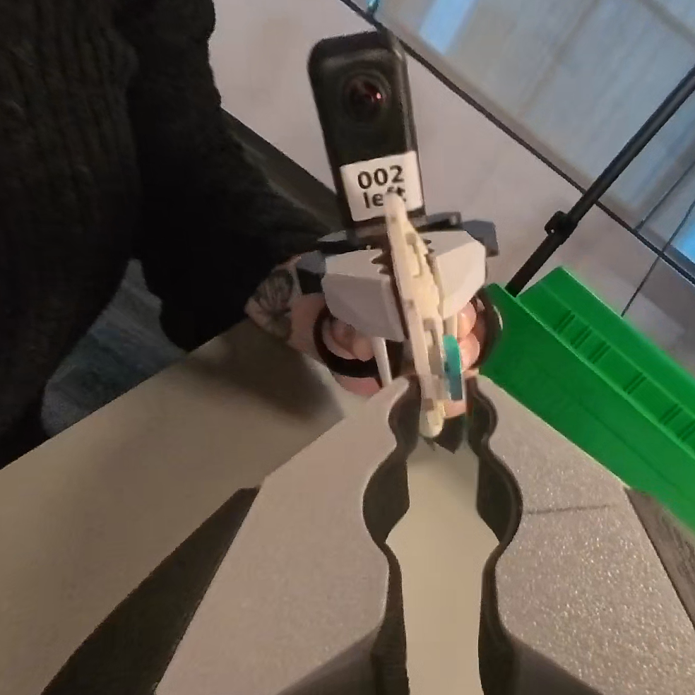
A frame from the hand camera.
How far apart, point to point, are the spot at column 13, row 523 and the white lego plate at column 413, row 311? 17.0cm
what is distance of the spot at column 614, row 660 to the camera Depth: 5.9cm.
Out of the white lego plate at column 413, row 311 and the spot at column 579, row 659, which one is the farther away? The white lego plate at column 413, row 311 is the more distant one.
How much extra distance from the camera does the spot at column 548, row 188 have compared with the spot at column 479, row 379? It's 249.4cm farther away.
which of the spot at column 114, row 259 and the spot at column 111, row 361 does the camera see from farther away It's the spot at column 111, row 361.
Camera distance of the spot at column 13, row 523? About 21.8cm.
